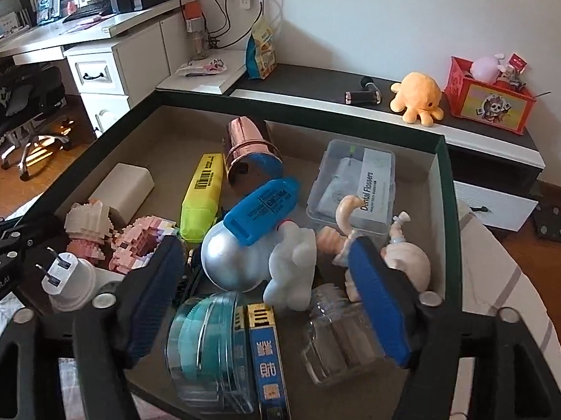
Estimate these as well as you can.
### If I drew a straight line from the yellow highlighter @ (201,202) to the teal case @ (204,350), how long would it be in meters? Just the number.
0.114

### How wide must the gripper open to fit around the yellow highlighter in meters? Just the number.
0.028

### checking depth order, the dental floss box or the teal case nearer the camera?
teal case

